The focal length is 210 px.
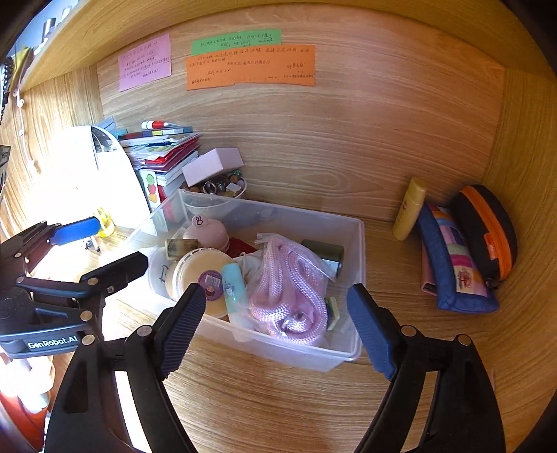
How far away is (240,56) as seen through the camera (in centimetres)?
23.1

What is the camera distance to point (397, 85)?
0.209 meters

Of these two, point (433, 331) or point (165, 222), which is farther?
point (165, 222)

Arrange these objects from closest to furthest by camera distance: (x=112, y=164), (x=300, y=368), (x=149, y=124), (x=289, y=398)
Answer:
1. (x=289, y=398)
2. (x=300, y=368)
3. (x=112, y=164)
4. (x=149, y=124)

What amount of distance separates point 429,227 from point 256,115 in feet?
1.006

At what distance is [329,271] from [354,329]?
0.092 meters

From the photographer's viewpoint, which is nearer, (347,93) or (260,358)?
(260,358)

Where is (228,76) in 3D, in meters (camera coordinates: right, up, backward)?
(-0.071, 0.236, -0.256)

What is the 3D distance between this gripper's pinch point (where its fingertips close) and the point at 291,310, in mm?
35

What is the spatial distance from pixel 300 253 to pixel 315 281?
0.118 feet

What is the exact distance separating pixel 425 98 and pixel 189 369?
0.449 m

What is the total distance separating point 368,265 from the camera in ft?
0.917

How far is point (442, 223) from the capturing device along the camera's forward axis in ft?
0.789

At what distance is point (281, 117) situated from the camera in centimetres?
28.8

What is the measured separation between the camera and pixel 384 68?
7.84 inches

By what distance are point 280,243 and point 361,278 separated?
8.4 cm

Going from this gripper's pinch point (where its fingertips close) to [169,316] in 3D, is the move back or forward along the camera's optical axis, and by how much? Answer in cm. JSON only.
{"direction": "back", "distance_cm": 5.1}

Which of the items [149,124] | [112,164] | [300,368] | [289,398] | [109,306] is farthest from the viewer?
[149,124]

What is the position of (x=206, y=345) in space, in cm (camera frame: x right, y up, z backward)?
(-7.4, -12.0, -19.7)

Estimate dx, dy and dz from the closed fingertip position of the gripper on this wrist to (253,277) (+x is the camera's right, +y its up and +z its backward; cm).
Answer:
(-2.1, -0.5, -6.1)

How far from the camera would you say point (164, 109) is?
30.7 centimetres

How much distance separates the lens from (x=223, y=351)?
0.638ft

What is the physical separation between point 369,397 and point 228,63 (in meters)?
0.454

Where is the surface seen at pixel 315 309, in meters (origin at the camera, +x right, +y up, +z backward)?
(0.033, -0.065, -0.171)

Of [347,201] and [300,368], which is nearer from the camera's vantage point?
[300,368]

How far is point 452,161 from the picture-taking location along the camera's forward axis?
9.62 inches

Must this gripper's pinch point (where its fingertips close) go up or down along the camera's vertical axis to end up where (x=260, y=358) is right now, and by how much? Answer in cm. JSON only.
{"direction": "down", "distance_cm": 9.0}
